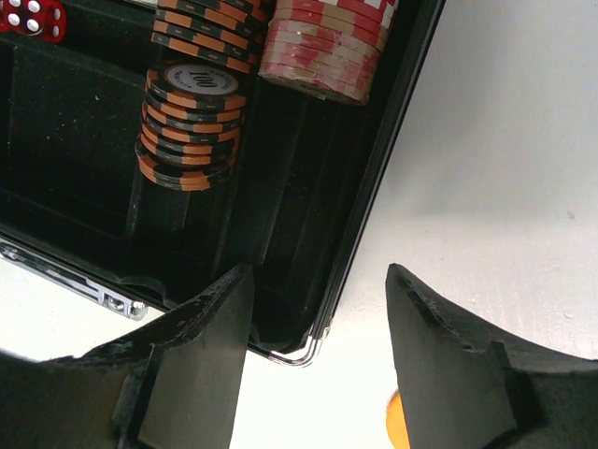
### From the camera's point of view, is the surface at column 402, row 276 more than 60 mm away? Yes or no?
yes

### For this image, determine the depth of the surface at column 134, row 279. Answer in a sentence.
It's roughly 177 mm from the lens.

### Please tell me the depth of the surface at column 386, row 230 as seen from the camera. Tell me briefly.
Estimated at 176 mm.

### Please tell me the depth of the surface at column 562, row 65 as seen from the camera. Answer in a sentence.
Its depth is about 141 mm.

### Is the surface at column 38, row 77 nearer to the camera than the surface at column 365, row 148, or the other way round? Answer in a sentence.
The surface at column 365, row 148 is closer.

